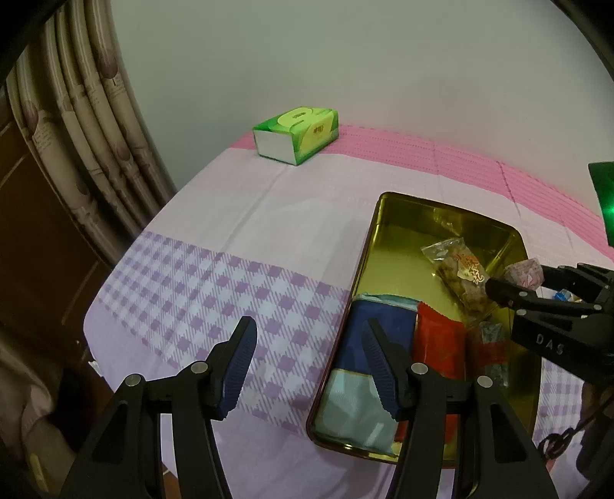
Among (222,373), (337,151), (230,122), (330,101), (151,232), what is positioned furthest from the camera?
(230,122)

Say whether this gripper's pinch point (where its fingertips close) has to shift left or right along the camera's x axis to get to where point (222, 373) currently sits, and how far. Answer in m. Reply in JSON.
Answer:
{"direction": "left", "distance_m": 0.029}

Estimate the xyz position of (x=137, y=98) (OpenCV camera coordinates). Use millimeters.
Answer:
(-649, -614, 560)

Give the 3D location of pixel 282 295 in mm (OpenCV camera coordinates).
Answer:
(-24, 35, 227)

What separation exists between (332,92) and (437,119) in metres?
0.233

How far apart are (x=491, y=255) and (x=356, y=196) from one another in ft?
0.651

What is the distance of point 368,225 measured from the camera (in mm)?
277

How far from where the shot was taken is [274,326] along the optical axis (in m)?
0.208

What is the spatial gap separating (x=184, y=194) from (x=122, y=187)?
595mm

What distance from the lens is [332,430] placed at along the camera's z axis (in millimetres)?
120

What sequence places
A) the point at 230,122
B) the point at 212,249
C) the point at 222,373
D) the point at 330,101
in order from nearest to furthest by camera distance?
the point at 222,373, the point at 212,249, the point at 330,101, the point at 230,122

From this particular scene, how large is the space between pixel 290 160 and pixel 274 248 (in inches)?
7.38

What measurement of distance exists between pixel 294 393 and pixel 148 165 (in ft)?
3.233

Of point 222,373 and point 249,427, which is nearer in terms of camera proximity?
point 222,373

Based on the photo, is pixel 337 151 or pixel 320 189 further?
pixel 337 151

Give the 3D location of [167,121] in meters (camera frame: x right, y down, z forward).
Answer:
(-0.504, -0.494, 0.629)

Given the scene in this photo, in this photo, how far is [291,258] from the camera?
25.4cm

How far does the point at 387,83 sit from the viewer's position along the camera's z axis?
1.169ft

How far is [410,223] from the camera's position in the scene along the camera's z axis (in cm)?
25.5

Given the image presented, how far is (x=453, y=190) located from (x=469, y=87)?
0.242 m

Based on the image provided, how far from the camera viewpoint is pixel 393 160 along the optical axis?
0.367 meters

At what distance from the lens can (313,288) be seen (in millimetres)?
230

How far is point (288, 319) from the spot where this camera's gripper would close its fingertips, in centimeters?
8.6

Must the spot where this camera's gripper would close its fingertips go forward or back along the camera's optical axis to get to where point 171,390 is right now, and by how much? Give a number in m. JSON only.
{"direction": "back", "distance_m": 0.067}

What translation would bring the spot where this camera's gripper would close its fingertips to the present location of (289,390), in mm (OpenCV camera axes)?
(-14, 72, 42)

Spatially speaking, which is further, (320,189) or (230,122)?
(230,122)

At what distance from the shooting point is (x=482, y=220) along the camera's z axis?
0.207m
